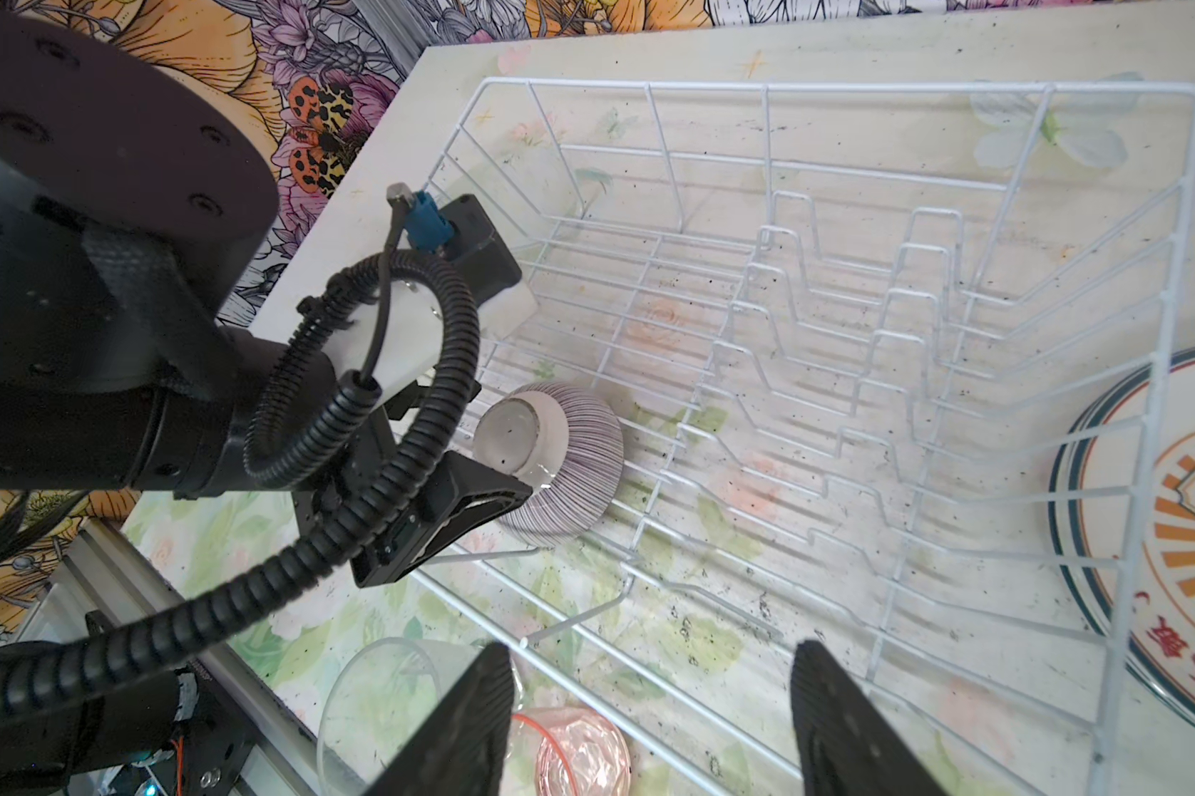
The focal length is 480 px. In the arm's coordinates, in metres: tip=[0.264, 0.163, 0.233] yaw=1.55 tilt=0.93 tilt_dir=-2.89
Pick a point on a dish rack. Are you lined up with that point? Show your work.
Dish rack: pixel (847, 317)
Going straight down, the gripper lands at: (773, 634)
Offset right in the image ≈ 0.074 m
Offset up in the image ≈ 0.193 m
Image right, in the arm's axes = (cos(yaw), sin(yaw)) = (cos(1.55), sin(1.55)) = (0.021, 1.000)
Image up, in the arm's axes = (-sin(yaw), cos(yaw)) = (-1.000, 0.021)
Move = offset right · image right + offset up · image up = 0.074 · (0.021, 1.000) + 0.193 · (-1.000, 0.021) = (-0.191, 0.078) m
New position = tip + move = (0.264, 0.163) + (-0.191, 0.078) = (0.073, 0.241) m
Length of the move = √((-0.191)² + 0.078²) = 0.206 m
Lined up (within 0.02 m)? 0.206 ≥ 0.02, so no
